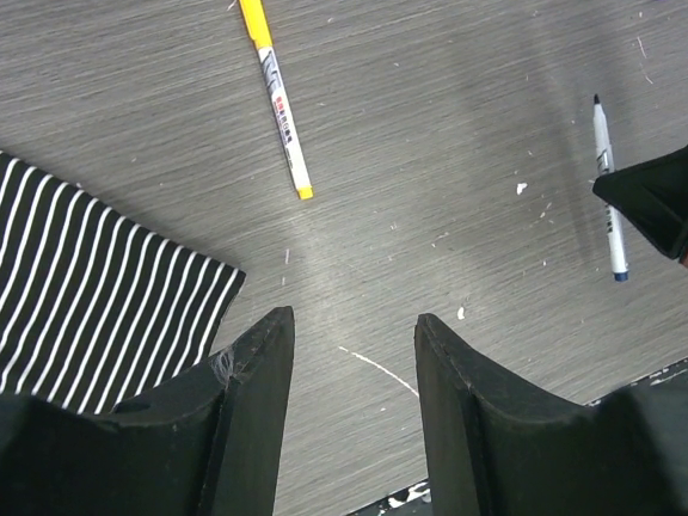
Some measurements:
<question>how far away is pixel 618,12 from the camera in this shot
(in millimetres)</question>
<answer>357mm</answer>
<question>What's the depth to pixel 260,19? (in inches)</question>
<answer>11.7in</answer>
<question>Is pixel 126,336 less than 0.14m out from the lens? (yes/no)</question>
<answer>no</answer>
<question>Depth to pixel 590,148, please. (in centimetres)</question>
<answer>36.3cm</answer>
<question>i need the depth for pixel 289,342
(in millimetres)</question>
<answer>137mm</answer>
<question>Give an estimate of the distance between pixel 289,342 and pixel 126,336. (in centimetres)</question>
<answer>20.6cm</answer>
